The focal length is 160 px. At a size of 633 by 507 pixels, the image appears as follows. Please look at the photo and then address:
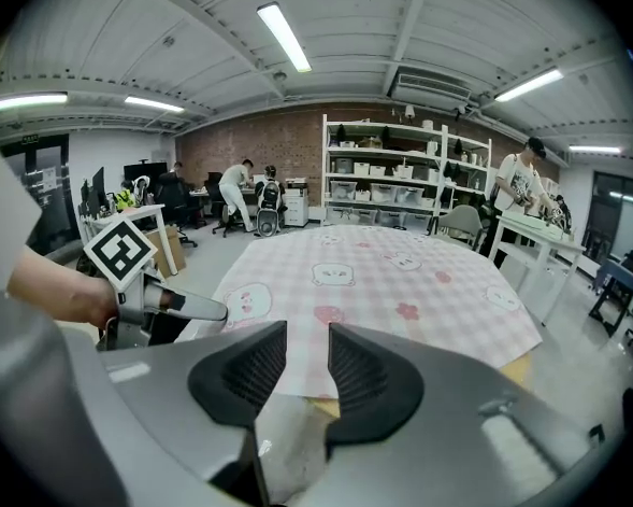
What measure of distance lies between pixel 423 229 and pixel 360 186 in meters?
1.373

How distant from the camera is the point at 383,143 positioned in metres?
2.209

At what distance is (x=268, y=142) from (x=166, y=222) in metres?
2.580

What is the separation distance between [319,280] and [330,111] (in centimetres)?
365.9

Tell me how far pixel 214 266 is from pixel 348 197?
2.225 meters

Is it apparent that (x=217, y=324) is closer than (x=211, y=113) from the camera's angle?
Yes

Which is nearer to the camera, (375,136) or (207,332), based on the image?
(207,332)

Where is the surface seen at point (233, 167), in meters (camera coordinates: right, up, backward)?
(-1.502, 1.565, -2.529)

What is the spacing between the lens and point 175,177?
187.2cm

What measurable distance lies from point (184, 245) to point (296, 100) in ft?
11.449

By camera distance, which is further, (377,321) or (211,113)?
(211,113)

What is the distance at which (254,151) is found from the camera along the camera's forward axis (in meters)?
3.125

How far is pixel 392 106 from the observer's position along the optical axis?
229.2cm

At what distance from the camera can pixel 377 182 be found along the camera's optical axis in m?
2.678

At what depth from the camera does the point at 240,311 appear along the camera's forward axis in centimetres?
21.5

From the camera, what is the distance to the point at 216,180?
2.529m

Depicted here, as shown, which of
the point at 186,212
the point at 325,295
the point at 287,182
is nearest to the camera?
the point at 325,295

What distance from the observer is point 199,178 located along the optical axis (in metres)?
3.569

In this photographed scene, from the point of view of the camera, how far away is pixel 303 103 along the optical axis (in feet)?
8.377

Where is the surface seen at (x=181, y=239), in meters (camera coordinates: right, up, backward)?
(-2.262, 0.213, -2.221)

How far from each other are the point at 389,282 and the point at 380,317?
91mm

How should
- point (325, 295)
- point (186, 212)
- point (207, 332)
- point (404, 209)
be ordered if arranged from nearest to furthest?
point (207, 332) < point (325, 295) < point (186, 212) < point (404, 209)

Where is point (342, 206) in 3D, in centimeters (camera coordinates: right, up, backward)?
(46.0, 83.2, -278.1)
